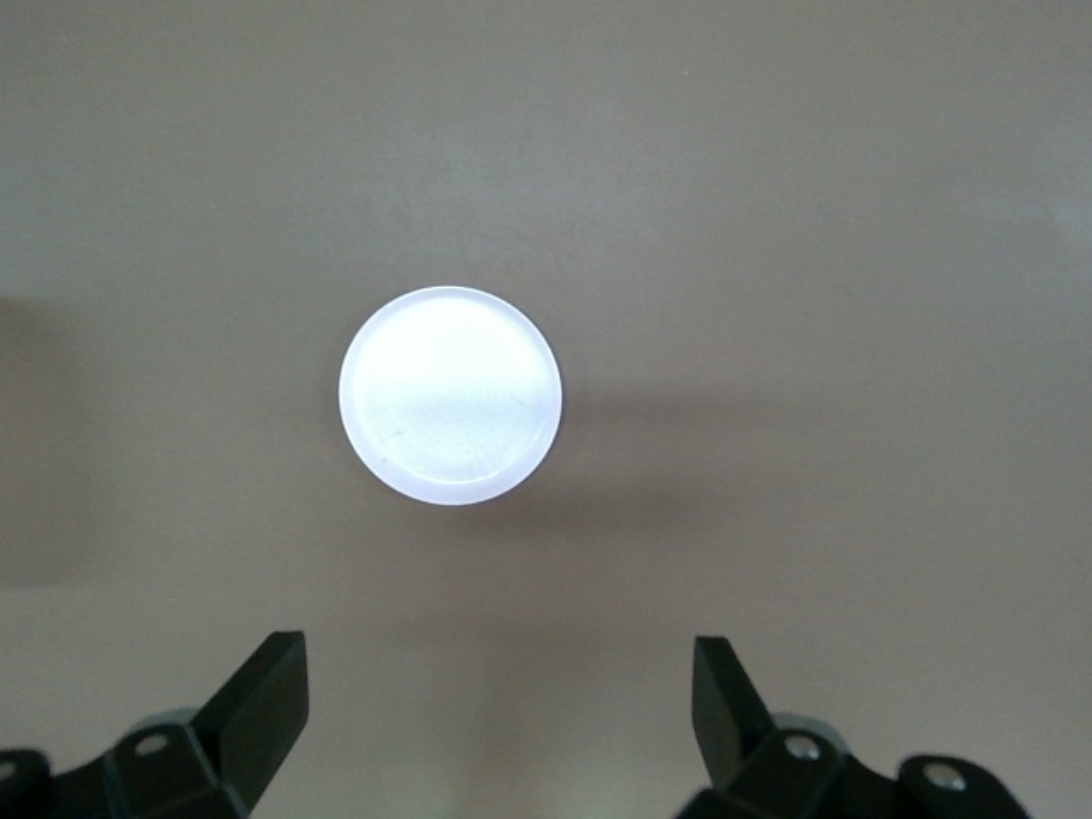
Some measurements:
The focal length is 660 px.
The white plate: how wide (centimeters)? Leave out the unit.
18.4
